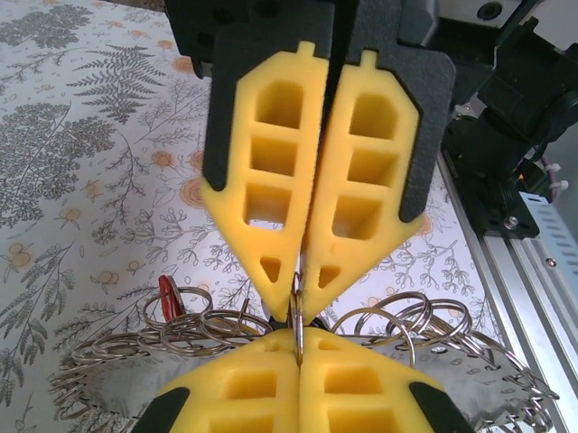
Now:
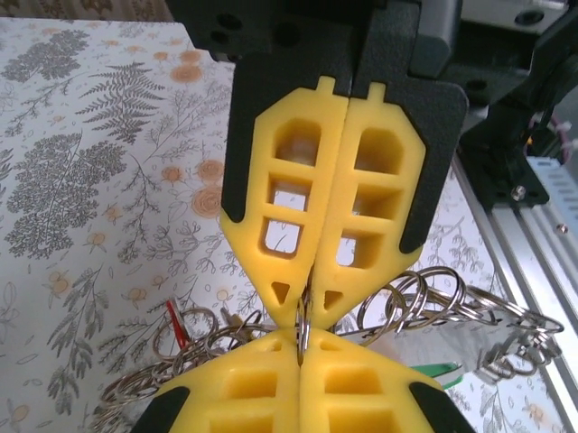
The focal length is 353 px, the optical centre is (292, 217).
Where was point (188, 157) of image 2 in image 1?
[181, 145]
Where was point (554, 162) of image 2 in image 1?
[543, 200]
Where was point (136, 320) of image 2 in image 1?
[103, 306]
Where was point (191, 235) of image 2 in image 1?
[176, 223]
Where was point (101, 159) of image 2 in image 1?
[88, 133]
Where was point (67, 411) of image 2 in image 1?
[6, 401]
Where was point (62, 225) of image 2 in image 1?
[34, 195]
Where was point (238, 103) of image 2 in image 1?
moved
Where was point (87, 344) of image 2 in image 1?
[42, 326]
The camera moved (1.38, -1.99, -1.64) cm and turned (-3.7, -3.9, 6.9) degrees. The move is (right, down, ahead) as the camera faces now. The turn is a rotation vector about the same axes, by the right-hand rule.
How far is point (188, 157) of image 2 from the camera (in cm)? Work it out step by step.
In image 1: (181, 145)
Lens distortion: small
Corrected for the turn = (181, 145) rotated by (3.7, 3.9, -6.9) degrees = (196, 135)
Parallax in y = 135 - 157 = -22 px
Pixels from centre = 135 - 217 = -82 px
Depth = (focal length × move down - pixels from centre × move ahead) / parallax = (353 × (-1.99) - (-82) × (-1.64)) / (-22) = (-702.47 - 134.48) / (-22) = -836.95 / (-22) = 38.0 cm
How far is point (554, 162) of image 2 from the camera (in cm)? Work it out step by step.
In image 1: (543, 200)
Lens distortion: small
Corrected for the turn = (543, 200) rotated by (3.7, 3.9, -6.9) degrees = (578, 142)
Parallax in x = 578 - 554 = 24 px
Pixels from centre = 578 - 292 = 286 px
Depth = (focal length × move right - pixels from centre × move ahead) / parallax = (353 × 1.38 - 286 × (-1.64)) / 24 = (487.14 - (-469.04)) / 24 = 956.18 / 24 = 39.8 cm
